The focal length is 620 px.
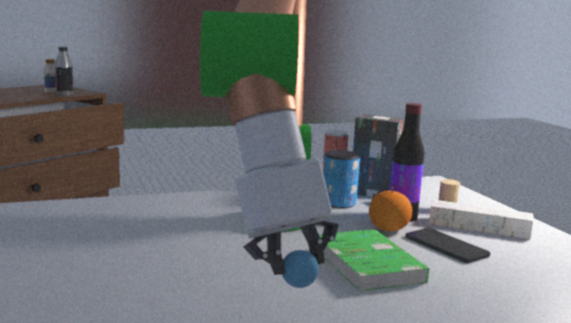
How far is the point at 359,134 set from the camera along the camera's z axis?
1.371 metres

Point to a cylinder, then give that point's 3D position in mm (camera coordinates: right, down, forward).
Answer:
(449, 191), at (337, 61, 1291)

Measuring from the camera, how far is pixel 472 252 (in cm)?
107.7

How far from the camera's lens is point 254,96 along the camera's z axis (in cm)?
63.7

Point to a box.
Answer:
[481,219]

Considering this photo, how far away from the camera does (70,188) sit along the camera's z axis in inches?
78.09

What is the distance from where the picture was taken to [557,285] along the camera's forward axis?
98.3cm

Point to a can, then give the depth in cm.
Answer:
[341, 178], 128.1 cm

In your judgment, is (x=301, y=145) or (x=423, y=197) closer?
(x=301, y=145)

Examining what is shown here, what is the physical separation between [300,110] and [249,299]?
1.342 ft

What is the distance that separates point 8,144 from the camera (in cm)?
175.3

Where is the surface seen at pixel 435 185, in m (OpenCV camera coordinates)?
(0.359, 0.058, 1.507)

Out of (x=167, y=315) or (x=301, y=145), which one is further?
(x=167, y=315)

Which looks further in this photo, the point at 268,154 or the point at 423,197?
the point at 423,197

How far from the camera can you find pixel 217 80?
25.31 inches

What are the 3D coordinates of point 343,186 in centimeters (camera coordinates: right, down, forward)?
(12.0, 5.2, 128.6)

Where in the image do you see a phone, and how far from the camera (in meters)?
[448,245], 1.106 meters

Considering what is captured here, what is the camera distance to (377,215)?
1155 mm

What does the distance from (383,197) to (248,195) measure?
56.1 cm

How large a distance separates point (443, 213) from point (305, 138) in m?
0.318

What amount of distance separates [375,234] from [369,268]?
0.151 m
